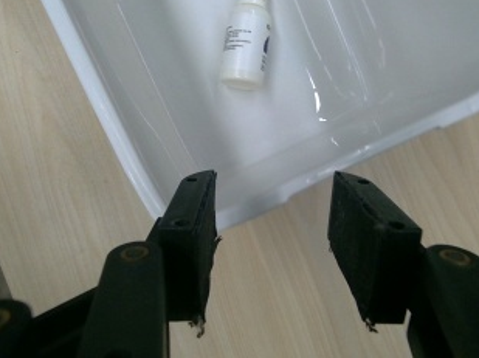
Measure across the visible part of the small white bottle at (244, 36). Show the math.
True size ≈ 2.9 cm
Edge pixels: (226, 34), (268, 39)
Apparent size = √((268 - 226)² + (39 - 34)²) = 42 px
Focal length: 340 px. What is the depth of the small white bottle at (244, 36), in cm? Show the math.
Depth = focal length · true size / apparent size = 340 · 2.9 / 42 = 23.5 cm
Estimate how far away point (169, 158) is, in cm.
26.1
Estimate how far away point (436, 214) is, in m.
0.283
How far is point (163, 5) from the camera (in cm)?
25.1
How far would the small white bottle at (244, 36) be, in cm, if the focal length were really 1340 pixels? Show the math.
Depth = focal length · true size / apparent size = 1340 · 2.9 / 42 = 92.5 cm
